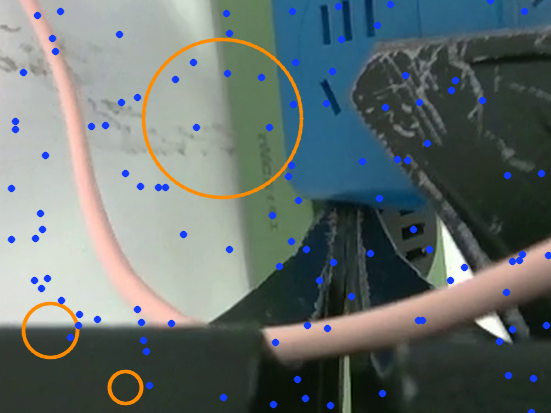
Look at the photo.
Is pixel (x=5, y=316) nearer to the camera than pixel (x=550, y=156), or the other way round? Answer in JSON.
{"answer": "pixel (x=550, y=156)"}
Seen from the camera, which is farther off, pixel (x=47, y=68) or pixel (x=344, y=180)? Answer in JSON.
{"answer": "pixel (x=47, y=68)"}
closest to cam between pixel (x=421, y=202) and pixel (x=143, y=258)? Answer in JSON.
{"answer": "pixel (x=421, y=202)"}
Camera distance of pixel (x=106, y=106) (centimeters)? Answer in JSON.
{"answer_cm": 15.5}
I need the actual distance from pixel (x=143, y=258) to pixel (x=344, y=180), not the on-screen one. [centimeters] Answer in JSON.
{"answer_cm": 6.0}
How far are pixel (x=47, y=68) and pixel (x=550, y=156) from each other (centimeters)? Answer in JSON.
{"answer_cm": 11.1}
